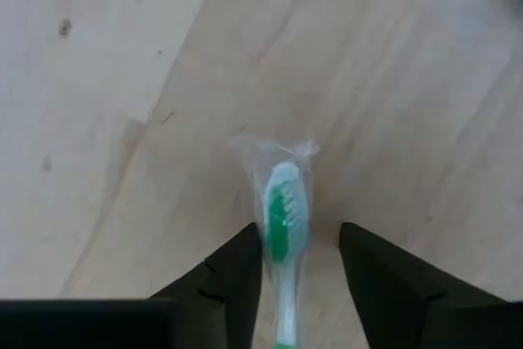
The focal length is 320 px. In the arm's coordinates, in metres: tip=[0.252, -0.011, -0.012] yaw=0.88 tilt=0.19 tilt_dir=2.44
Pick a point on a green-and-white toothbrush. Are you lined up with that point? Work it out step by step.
Green-and-white toothbrush: at (280, 218)
Going straight down, the gripper lands at: (301, 232)
Offset right in the image ≈ -0.008 m
Offset up in the image ≈ 0.008 m
Image right, in the arm's axes = (cos(yaw), sin(yaw)) = (cos(0.88), sin(0.88)) = (0.637, 0.771)
Image up, in the arm's axes = (-sin(yaw), cos(yaw)) = (-0.771, 0.637)
Move = offset right * image right + offset up * image up = -0.008 * (0.637, 0.771) + 0.008 * (-0.771, 0.637) = (-0.011, -0.001) m
Target = tip + move = (0.252, -0.011) + (-0.011, -0.001) = (0.241, -0.012) m
Length of the move = sqrt((-0.011)^2 + (-0.001)^2) = 0.011 m
Lined up (within 0.02 m)? 0.011 < 0.02, so yes
